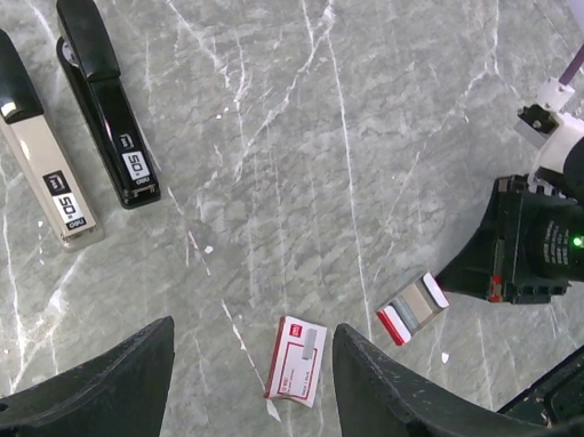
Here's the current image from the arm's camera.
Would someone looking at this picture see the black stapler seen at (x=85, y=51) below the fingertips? No
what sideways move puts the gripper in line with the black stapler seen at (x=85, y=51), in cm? 12.7 cm to the left
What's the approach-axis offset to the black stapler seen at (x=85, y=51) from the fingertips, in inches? Roughly 9.3 in
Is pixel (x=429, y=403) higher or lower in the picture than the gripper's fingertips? Lower
